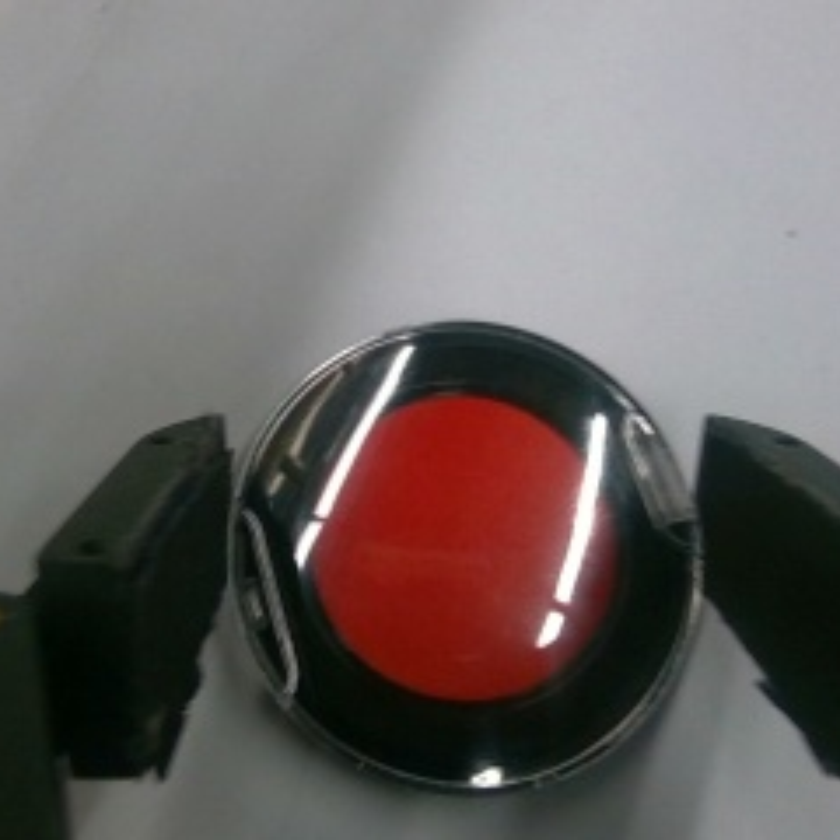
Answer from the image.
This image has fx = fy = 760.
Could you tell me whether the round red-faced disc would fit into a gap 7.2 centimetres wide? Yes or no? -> Yes
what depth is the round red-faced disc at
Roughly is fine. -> 9 centimetres
